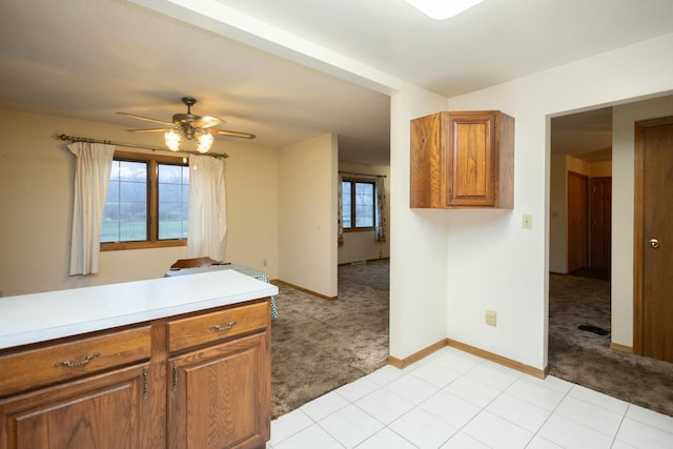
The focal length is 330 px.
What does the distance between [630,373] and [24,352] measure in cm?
366

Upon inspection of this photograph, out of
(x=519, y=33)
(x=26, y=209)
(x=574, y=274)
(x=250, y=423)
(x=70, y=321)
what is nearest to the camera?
(x=70, y=321)

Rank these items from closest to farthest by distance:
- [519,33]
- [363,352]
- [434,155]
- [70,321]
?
[70,321] < [519,33] < [434,155] < [363,352]

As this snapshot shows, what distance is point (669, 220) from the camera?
2.69 m

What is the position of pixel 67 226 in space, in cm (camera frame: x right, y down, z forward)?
(-318, 2, 386)

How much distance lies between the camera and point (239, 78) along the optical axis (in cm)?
268

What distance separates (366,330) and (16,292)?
385cm

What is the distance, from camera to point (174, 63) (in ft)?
7.86

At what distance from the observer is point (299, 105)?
11.1ft

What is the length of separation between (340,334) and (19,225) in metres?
3.73

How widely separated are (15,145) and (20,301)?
10.8 feet

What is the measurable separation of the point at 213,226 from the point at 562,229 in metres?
6.40

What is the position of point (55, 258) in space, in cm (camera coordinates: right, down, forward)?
(-327, 39, 379)

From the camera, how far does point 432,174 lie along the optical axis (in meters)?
2.48

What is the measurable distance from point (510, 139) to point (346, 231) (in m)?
5.17

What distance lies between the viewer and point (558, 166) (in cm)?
629

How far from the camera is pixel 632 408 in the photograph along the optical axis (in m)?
2.08

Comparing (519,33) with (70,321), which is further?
(519,33)

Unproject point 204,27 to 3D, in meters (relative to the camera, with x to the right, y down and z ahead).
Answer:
(-0.68, -1.02, 1.69)

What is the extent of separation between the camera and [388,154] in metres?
6.44

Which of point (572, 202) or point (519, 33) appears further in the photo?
point (572, 202)

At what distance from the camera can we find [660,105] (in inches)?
107

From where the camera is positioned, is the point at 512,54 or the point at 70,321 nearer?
the point at 70,321
